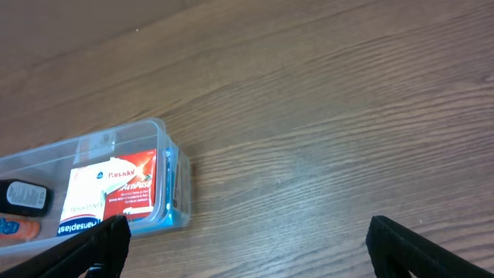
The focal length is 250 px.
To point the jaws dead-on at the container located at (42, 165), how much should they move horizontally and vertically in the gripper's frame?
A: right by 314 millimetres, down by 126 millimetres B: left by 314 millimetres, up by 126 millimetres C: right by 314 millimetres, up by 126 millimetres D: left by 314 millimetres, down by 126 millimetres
D

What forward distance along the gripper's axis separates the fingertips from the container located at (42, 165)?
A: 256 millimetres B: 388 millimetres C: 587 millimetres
A

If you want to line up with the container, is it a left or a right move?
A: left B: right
A

